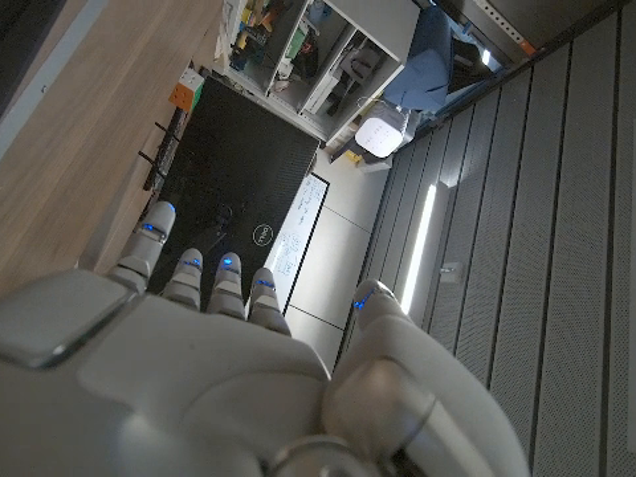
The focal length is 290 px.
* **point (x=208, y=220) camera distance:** 0.83 m.
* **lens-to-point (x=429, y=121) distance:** 2.37 m.
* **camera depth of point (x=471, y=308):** 1.58 m.
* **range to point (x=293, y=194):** 0.88 m.
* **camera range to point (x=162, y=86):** 0.42 m.
